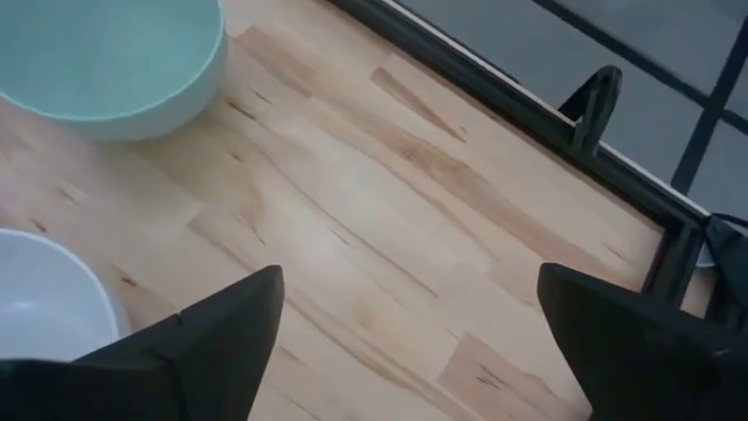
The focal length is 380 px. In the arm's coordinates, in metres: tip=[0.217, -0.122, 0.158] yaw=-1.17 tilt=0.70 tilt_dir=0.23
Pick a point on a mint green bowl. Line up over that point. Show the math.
Mint green bowl: at (112, 63)
Going straight down, the gripper lands at: (356, 315)
Offset right in the picture ≈ -0.207 m
Offset up in the picture ≈ 0.198 m
Picture right, in the arm's axes = (cos(yaw), sin(yaw)) = (cos(-1.17), sin(-1.17)) = (0.390, -0.921)
Picture up, in the arm's axes = (-sin(yaw), cos(yaw)) = (0.921, 0.390)
Move = offset right * picture right + offset up * picture up = -0.207 * (0.390, -0.921) + 0.198 * (0.921, 0.390) = (0.102, 0.268) m
New position = tip + move = (0.217, -0.122) + (0.102, 0.268) = (0.319, 0.146) m
Distance to move = sqrt(0.102^2 + 0.268^2) = 0.287 m
Already lined up (within 0.02 m)? 0.287 >= 0.02, so no
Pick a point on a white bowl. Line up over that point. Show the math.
White bowl: at (63, 319)
Going straight down, the gripper lands at: (356, 315)
Offset right in the picture ≈ -0.196 m
Offset up in the picture ≈ -0.006 m
Picture right, in the arm's axes = (cos(yaw), sin(yaw)) = (cos(-1.17), sin(-1.17)) = (0.390, -0.921)
Picture up, in the arm's axes = (-sin(yaw), cos(yaw)) = (0.921, 0.390)
Move = offset right * picture right + offset up * picture up = -0.196 * (0.390, -0.921) + (-0.006) * (0.921, 0.390) = (-0.082, 0.178) m
New position = tip + move = (0.217, -0.122) + (-0.082, 0.178) = (0.135, 0.056) m
Distance to move = sqrt((-0.082)^2 + 0.178^2) = 0.196 m
Already lined up (within 0.02 m)? 0.196 >= 0.02, so no
